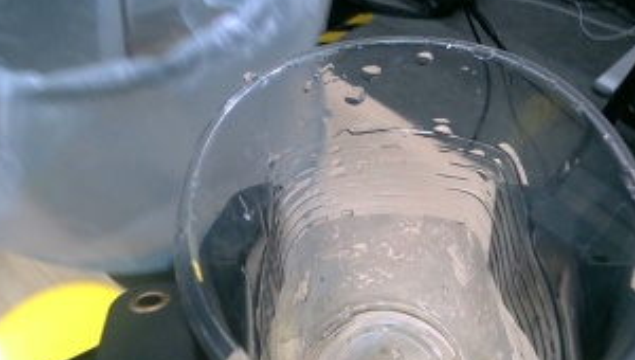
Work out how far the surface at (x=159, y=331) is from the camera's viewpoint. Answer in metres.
About 0.07 metres
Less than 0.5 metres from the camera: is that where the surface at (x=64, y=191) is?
Yep
